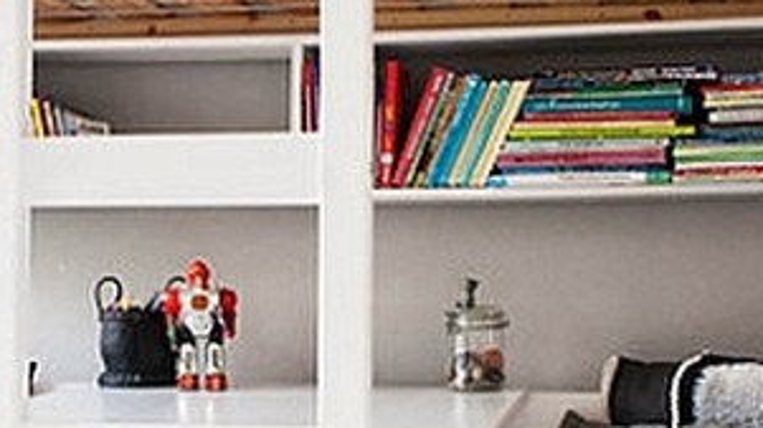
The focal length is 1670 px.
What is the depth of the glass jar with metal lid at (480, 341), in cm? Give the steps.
Endpoints: (476, 277), (480, 391)
Actual size: about 21.9 cm
Apparent size = sqrt((480 - 476)^2 + (391 - 277)^2) = 114 px
Distance from the camera = focal length * actual size / apparent size = 1670 * 21.9 / 114 = 320.8 cm
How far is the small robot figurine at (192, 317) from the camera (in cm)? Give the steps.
Endpoints: (196, 258), (196, 391)
Actual size: about 25.4 cm
Apparent size = 391 - 258 = 133 px
Distance from the camera = focal length * actual size / apparent size = 1670 * 25.4 / 133 = 318.9 cm
